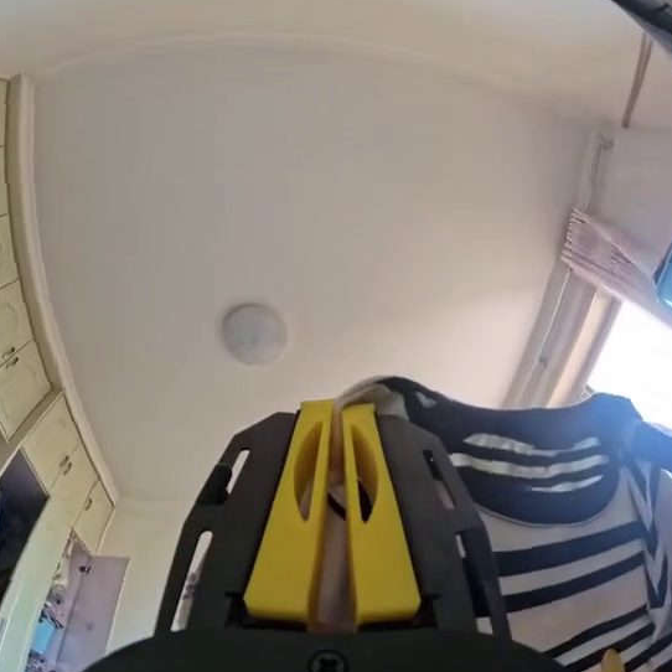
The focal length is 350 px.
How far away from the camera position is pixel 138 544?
7.008 feet

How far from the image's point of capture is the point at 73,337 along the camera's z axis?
1885 mm

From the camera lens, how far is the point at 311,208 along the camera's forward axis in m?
1.802

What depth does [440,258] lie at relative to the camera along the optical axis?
199.2cm

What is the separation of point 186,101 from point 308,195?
81.6cm

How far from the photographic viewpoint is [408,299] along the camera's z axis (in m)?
2.073

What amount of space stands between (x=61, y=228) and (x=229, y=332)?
1.208 meters

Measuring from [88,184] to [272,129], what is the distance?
1030 millimetres

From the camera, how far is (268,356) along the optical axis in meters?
2.109

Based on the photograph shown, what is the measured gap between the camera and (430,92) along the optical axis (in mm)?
1599

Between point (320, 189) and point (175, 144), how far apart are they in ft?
2.596

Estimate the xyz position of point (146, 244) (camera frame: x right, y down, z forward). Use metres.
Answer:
(-1.031, -0.529, 1.751)

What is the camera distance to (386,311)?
2088 mm

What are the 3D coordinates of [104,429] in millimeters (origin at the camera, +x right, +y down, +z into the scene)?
(-1710, 625, 2172)

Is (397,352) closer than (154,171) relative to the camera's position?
No

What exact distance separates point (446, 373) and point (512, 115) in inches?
67.23

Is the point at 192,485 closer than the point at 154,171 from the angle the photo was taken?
No

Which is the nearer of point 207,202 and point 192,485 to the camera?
point 207,202

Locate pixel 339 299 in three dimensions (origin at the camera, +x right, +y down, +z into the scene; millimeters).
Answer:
(16, -213, 2025)

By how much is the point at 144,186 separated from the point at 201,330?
875mm

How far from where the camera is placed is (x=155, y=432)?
87.73 inches
